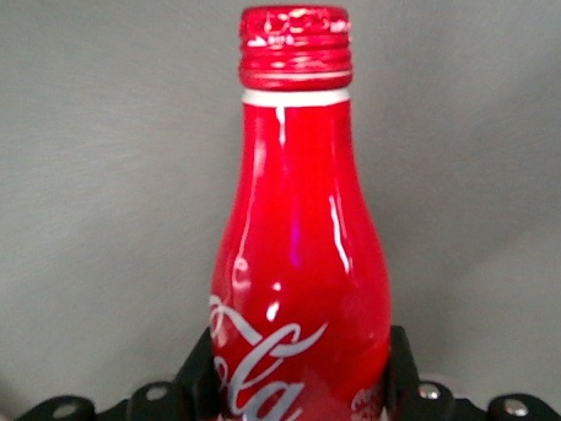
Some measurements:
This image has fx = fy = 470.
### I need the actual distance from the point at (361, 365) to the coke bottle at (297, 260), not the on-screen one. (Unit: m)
0.034 m

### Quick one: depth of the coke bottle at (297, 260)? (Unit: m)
0.110 m

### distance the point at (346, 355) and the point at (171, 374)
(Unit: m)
0.135 m

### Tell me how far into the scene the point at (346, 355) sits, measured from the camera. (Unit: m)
0.117 m

